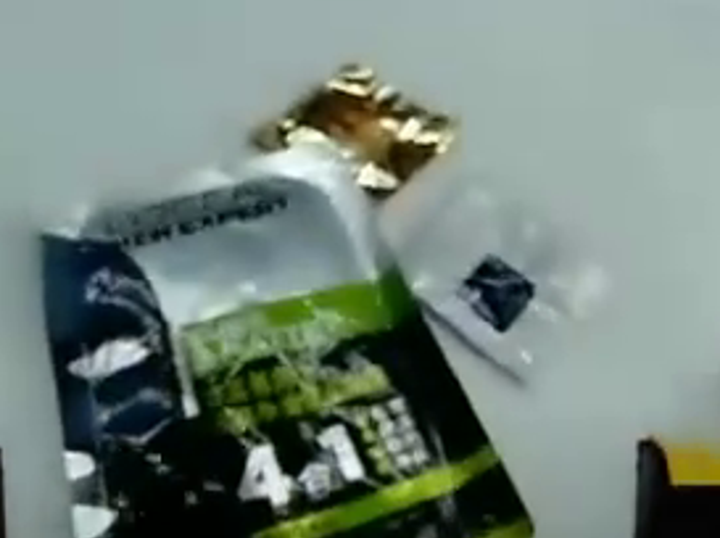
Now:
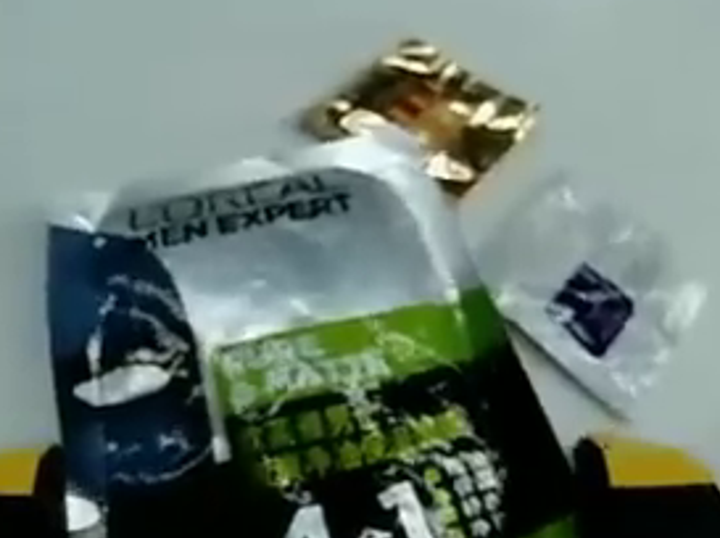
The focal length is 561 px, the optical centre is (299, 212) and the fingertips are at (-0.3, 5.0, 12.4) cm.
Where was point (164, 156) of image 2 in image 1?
[131, 163]
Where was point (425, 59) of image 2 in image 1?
[362, 82]
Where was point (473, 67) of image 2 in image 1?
[405, 86]
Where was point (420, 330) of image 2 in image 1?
[347, 307]
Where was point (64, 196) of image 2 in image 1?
[44, 202]
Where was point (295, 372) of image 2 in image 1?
[246, 342]
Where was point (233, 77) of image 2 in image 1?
[192, 97]
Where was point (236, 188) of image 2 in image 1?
[194, 196]
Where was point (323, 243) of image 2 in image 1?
[266, 239]
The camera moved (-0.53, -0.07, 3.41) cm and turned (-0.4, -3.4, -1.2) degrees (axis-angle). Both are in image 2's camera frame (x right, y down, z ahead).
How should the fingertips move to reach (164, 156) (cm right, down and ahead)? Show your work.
Same point in image 1: (131, 163)
Lens distortion: small
Corrected for the turn = (131, 163) rotated by (0.4, 3.4, 1.2) degrees = (168, 157)
Shift in x = 168 - 164 = 4 px, too small to triangulate
Estimated depth ≈ 18.2 cm
Right of the camera = (x - centre x) × depth / focal length = (164 - 299) × 18.2 / 561 = -4.4 cm
Down from the camera = (y - centre y) × depth / focal length = (156 - 212) × 18.2 / 561 = -1.8 cm
From the fingertips = (right, down, depth) - fingertips = (-4.4, -1.8, 18.2) - (-0.3, 5.0, 12.4) = (-4.1, -6.8, 5.8) cm
Would the fingertips close on that exact spot? no
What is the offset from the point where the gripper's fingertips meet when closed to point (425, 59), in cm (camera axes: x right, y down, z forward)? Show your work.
Same point in image 1: (362, 82)
Lens distortion: too large to triangulate
Estimated depth ≈ 21.4 cm
Right of the camera ≈ 5.0 cm
Down from the camera ≈ -6.1 cm
From the fingertips = (right, down, depth) - fingertips = (5.0, -6.1, 21.4) - (-0.3, 5.0, 12.4) = (5.3, -11.1, 9.0) cm
Would the fingertips close on that exact spot? no
